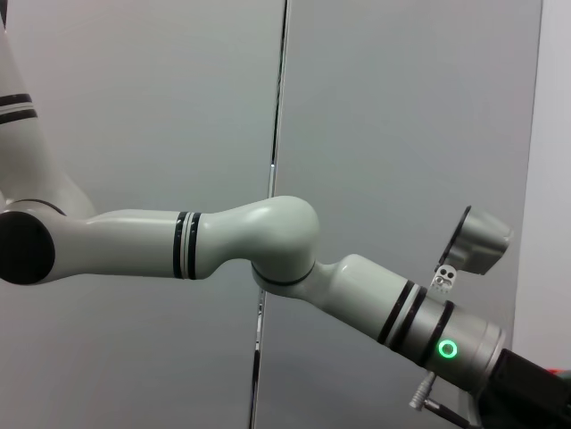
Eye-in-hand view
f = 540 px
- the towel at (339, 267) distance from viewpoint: No towel visible
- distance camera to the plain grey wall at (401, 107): 32 inches
